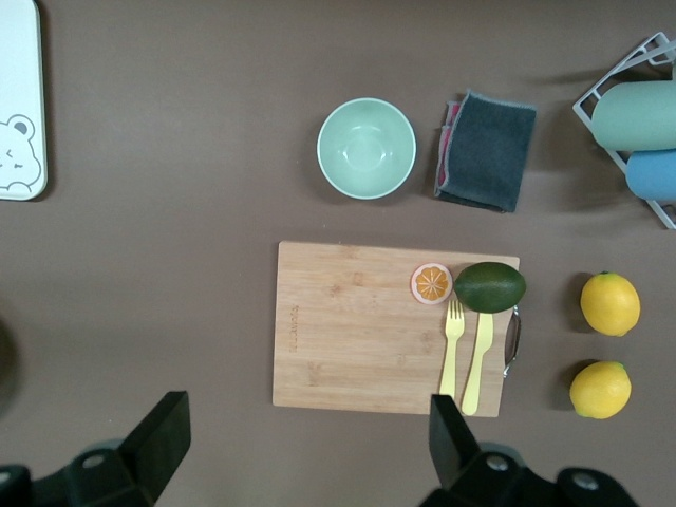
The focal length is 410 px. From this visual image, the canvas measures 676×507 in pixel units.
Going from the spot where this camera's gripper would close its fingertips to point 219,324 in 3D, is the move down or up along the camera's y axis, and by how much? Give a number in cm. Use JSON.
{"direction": "down", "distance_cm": 4.0}

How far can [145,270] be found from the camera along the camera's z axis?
57.4 centimetres

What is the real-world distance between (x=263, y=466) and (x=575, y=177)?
2.022 ft

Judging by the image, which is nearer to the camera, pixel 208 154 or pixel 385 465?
pixel 208 154

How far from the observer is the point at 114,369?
594 mm

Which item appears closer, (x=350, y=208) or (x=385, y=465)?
(x=350, y=208)

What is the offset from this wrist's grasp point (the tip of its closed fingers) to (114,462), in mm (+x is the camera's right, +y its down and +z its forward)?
(-49, -5, -56)

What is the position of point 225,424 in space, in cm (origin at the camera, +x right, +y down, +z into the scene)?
(-17.2, 25.2, 60.7)

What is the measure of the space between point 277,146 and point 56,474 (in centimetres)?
49.1

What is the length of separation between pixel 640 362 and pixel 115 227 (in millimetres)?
782

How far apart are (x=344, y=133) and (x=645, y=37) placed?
417 millimetres

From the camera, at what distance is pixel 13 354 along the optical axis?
0.590 m

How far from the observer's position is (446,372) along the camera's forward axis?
1.917 ft

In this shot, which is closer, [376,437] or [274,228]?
[274,228]

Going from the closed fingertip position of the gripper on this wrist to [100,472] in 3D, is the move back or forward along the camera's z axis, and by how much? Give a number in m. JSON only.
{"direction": "back", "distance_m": 0.063}

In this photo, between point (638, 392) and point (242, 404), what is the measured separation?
58.9cm

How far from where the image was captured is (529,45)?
535 millimetres

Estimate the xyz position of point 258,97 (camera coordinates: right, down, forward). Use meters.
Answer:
(-0.110, -0.210, 0.542)

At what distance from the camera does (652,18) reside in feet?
1.742

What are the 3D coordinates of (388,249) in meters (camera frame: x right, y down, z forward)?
(0.065, -0.008, 0.560)

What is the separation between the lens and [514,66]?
1.766ft

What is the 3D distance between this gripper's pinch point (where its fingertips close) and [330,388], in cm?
44.8

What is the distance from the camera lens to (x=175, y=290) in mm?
579

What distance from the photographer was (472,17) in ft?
1.737

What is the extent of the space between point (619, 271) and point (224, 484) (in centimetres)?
66.4
